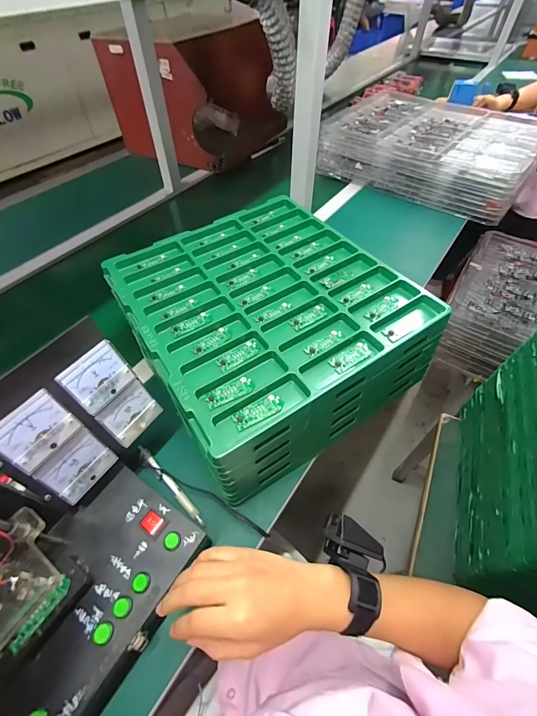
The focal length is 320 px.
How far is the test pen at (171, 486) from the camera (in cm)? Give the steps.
Edges: (138, 449), (204, 523)
Actual span parallel to the image plane ~ 13.4 cm
Apparent span = sqrt((204 - 138)**2 + (523 - 449)**2) = 99 px
Depth = focal length * actual span / apparent span = 320 * 13.4 / 99 = 43.3 cm
